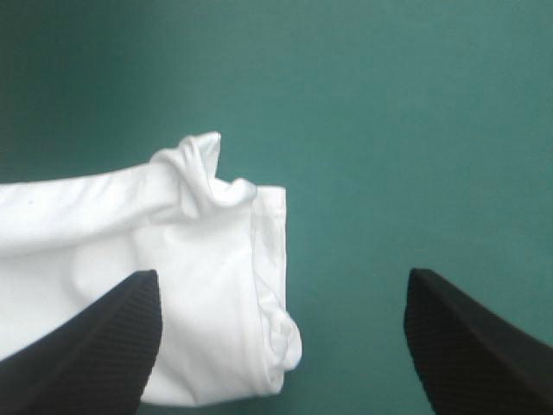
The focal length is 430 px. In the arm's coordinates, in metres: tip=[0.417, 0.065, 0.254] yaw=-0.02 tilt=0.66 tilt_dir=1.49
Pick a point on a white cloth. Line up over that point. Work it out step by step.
White cloth: pixel (78, 233)
Spot straight below the gripper: (263, 310)
Gap right in the picture ~ -0.112 m
Gap up in the picture ~ 0.041 m
Picture right, in the arm's axes = (cos(yaw), sin(yaw)) = (cos(-0.02), sin(-0.02)) = (1.000, -0.020)
Picture up, in the arm's axes = (-sin(yaw), cos(yaw)) = (0.020, 1.000)
Move = gap right * picture right + gap up * picture up = -0.112 * (1.000, -0.020) + 0.041 * (0.020, 1.000) = (-0.111, 0.043) m
Target = tip + move = (0.417, 0.065) + (-0.111, 0.043) = (0.306, 0.108) m
Distance to move = sqrt((-0.111)**2 + 0.043**2) = 0.119 m
Lined up before the move (within 0.02 m)? 0.119 >= 0.02, so no
